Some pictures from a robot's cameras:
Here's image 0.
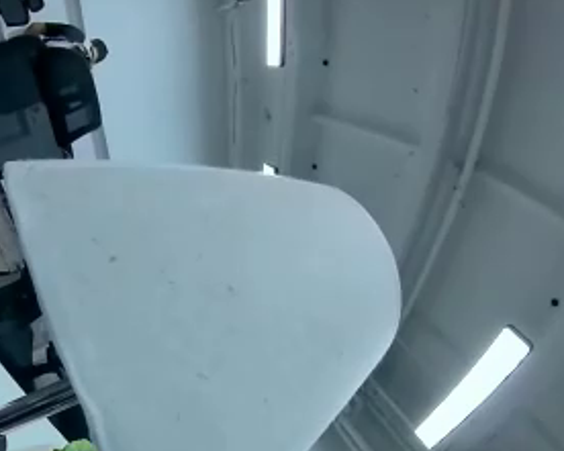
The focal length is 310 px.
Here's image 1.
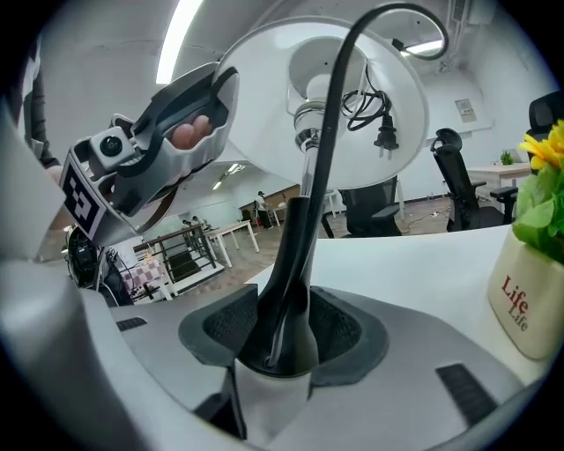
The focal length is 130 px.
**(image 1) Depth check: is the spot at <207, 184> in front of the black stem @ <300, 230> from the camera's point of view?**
No.

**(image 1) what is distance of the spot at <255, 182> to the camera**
That's 493 cm.

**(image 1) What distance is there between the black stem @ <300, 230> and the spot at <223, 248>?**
approx 269 cm

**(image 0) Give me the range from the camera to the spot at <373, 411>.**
I'd say 295 cm.

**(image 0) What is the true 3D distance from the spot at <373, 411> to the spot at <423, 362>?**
It comes to 75 cm.

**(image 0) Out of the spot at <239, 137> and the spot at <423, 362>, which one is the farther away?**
My answer is the spot at <239, 137>.

